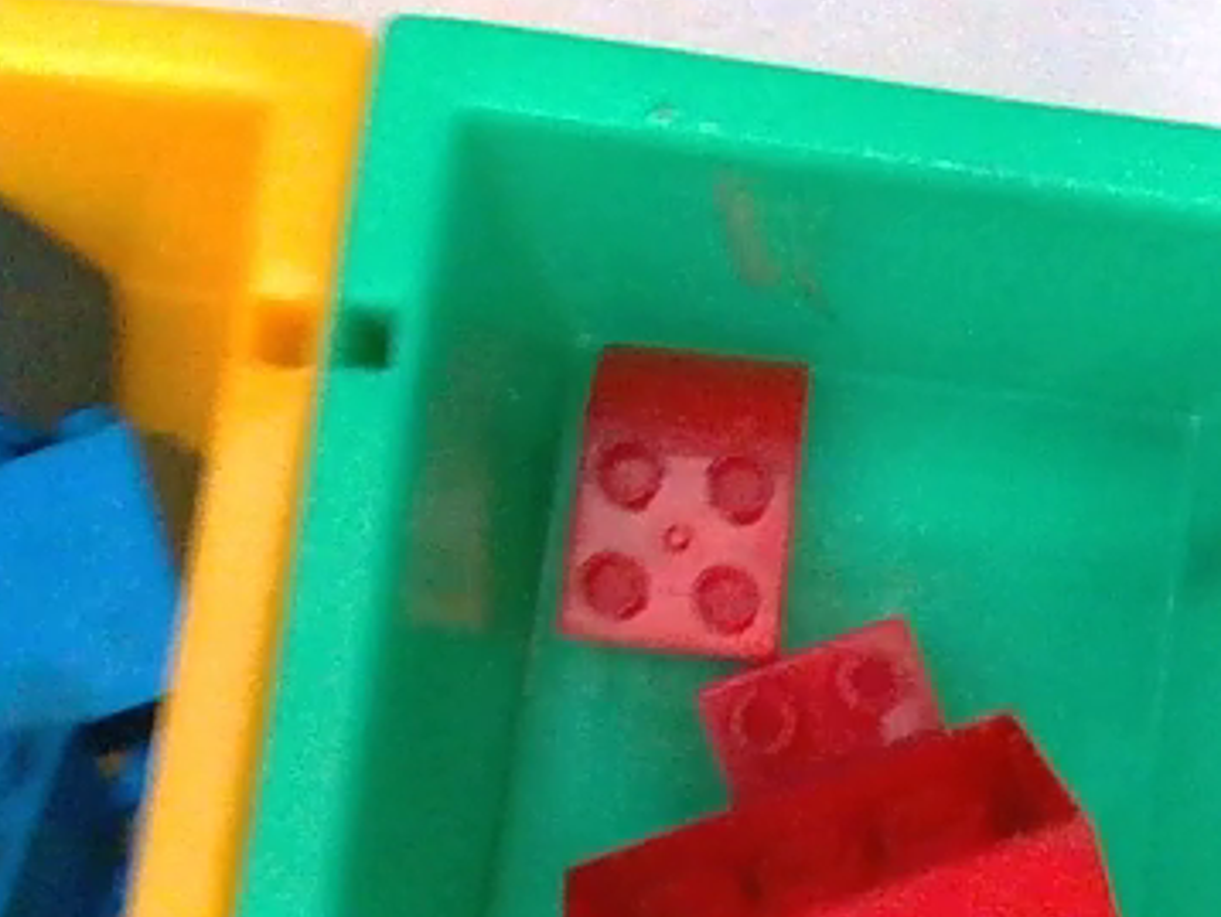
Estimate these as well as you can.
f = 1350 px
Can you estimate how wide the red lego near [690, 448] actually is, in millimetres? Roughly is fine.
About 31 mm
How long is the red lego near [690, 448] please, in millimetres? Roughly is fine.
About 44 mm
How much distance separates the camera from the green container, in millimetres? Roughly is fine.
About 207 mm
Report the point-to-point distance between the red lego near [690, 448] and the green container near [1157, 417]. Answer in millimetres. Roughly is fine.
About 73 mm
